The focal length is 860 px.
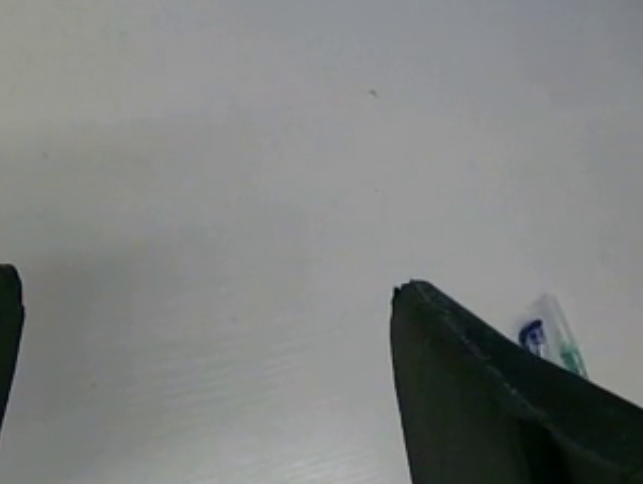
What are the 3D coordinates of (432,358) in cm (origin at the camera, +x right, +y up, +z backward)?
(1.5, -1.6, -11.9)

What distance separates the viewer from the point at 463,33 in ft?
1.413

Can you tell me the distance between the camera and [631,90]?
501mm

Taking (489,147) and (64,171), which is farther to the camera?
(489,147)

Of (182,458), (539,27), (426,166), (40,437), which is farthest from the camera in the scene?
(539,27)

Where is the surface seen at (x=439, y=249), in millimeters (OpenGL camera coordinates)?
(56, -3, -420)

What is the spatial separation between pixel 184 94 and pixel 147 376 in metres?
0.114

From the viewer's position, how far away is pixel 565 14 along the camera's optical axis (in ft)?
1.549

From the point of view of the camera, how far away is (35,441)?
1.021 ft

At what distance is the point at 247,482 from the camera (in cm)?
36.1

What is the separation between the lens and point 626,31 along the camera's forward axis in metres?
0.501

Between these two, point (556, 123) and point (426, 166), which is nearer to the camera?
point (426, 166)

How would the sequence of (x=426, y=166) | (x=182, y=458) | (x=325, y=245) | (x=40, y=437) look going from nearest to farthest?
1. (x=40, y=437)
2. (x=182, y=458)
3. (x=325, y=245)
4. (x=426, y=166)

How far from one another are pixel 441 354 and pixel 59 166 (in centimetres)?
23.6

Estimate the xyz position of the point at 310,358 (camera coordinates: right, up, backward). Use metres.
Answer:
(-0.005, -0.051, -0.379)

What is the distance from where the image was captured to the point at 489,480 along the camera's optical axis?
0.094 m

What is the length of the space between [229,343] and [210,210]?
0.056m

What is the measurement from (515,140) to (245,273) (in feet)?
0.563

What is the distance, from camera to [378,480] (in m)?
0.399

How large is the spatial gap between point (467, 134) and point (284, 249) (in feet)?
0.396

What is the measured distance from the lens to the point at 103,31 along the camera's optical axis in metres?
0.326

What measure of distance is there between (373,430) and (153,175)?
0.510 feet

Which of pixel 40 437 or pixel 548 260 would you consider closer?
pixel 40 437
